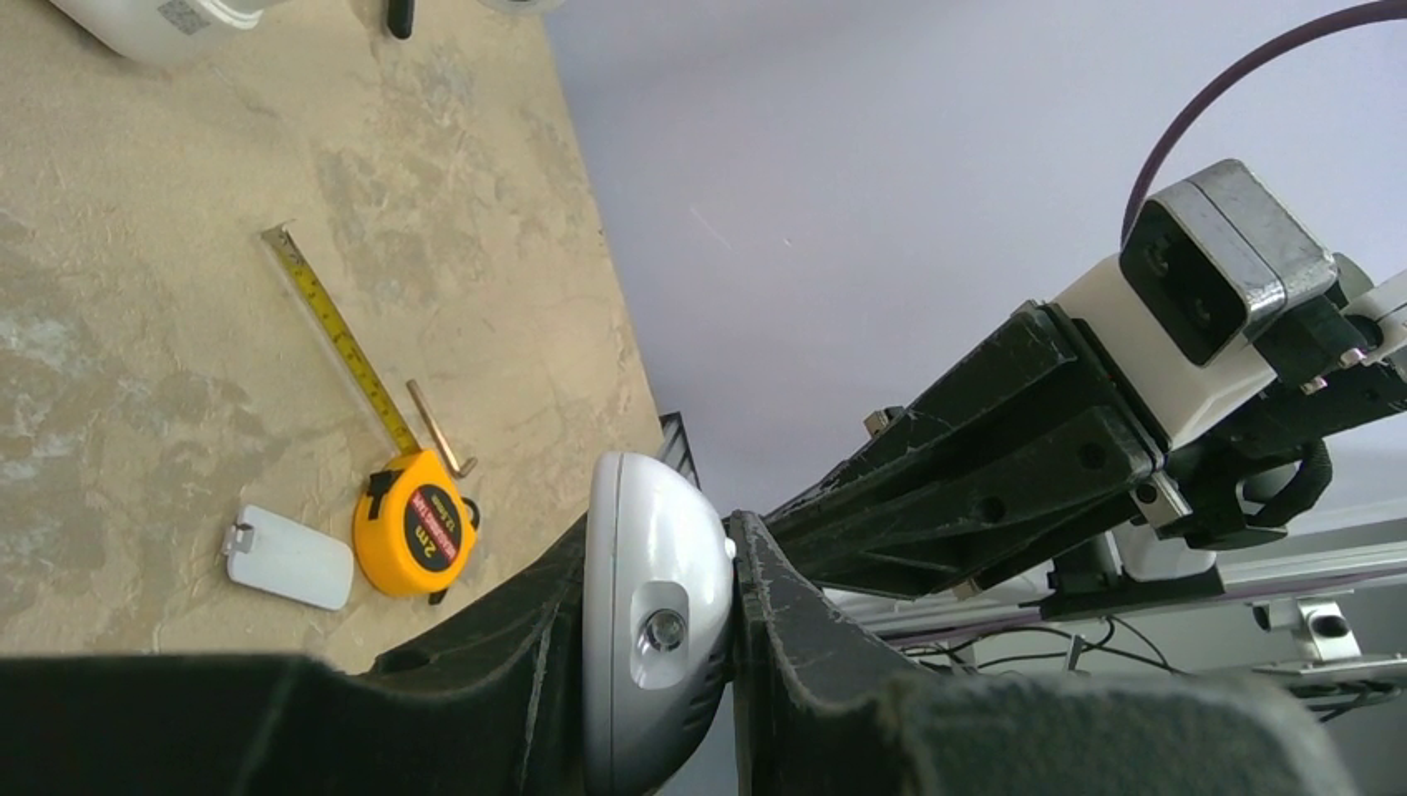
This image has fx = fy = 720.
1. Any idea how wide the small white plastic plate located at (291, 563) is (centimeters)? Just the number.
2.6
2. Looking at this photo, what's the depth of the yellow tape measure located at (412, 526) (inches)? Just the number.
12.2
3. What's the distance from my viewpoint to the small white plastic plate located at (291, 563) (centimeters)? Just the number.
26.1
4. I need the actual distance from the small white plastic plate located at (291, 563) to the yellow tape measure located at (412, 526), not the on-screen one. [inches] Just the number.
2.2
